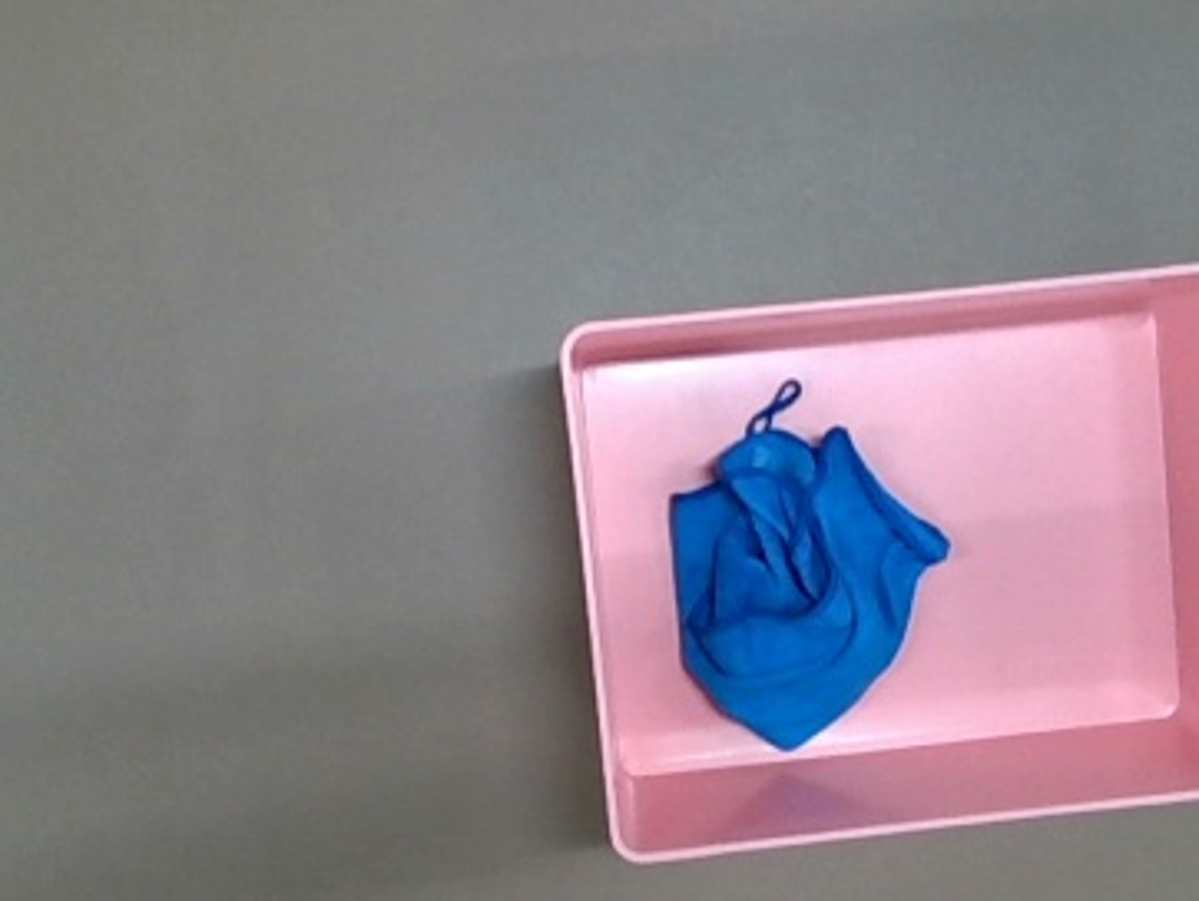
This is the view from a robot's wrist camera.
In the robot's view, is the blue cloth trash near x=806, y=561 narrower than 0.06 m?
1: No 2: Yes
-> 1
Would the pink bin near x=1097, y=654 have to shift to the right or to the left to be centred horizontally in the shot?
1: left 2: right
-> 1
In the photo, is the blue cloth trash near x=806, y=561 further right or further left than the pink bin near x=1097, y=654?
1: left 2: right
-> 1
